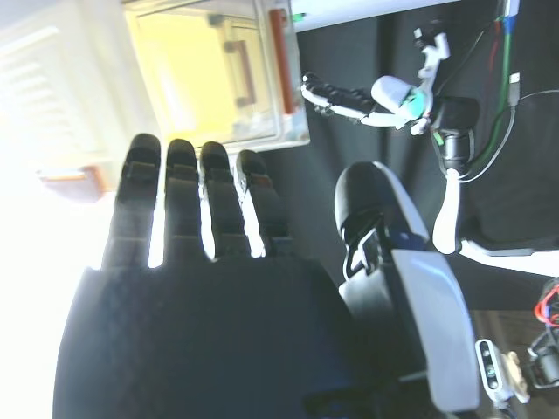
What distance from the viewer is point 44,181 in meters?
0.221

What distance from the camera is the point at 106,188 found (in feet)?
0.663

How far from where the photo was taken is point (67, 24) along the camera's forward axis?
5.83 inches

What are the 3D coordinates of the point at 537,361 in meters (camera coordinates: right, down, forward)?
(0.325, 0.174, 0.330)

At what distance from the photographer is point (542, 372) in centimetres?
32.0

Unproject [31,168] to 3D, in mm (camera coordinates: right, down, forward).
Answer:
(-209, -48, 222)

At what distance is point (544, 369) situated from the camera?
319 mm

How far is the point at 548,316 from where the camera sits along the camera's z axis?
30.2 centimetres

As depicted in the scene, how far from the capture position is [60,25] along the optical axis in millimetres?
150

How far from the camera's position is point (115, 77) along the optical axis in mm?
156

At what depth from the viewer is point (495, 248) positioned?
493 mm
